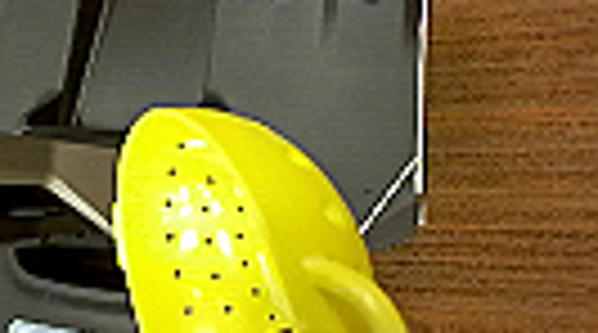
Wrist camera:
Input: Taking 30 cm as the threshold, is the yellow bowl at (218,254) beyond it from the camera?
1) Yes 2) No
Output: 2
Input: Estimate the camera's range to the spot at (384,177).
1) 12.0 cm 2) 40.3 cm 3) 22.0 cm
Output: 2
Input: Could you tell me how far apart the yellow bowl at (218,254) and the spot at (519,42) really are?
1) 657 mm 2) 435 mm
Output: 1
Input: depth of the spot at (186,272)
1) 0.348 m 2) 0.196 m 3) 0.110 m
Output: 2
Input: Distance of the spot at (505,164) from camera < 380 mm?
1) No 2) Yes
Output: 1
